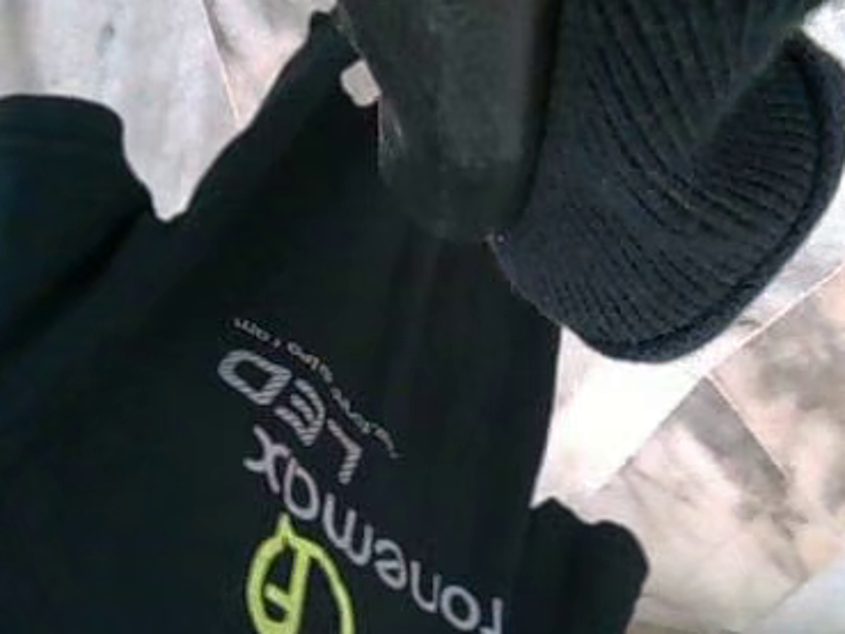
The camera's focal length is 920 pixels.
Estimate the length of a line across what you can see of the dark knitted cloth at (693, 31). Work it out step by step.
Real size ~ 2.1 cm
Edge pixels: (564, 9), (828, 55)
Size in pixels = sqrt((828 - 564)**2 + (55 - 9)**2) = 268 px
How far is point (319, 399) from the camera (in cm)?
48.7
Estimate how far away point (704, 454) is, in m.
1.133
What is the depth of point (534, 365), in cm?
69.1
